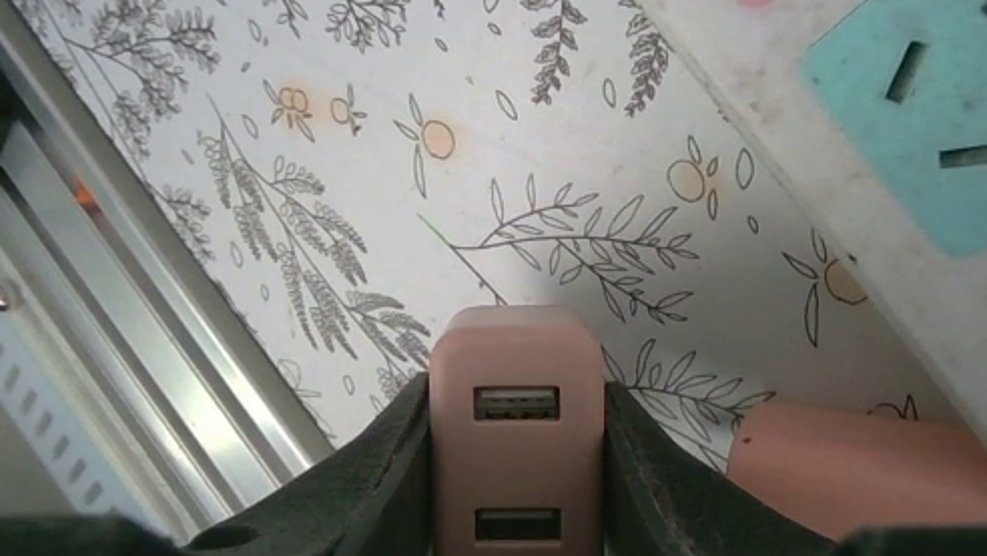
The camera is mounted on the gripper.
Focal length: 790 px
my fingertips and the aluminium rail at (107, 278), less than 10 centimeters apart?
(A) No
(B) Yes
(A) No
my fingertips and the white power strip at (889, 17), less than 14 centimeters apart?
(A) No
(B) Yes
(B) Yes
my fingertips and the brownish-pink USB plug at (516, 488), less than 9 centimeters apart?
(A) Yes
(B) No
(A) Yes
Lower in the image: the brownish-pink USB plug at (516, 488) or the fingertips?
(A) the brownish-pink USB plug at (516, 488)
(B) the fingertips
(A) the brownish-pink USB plug at (516, 488)
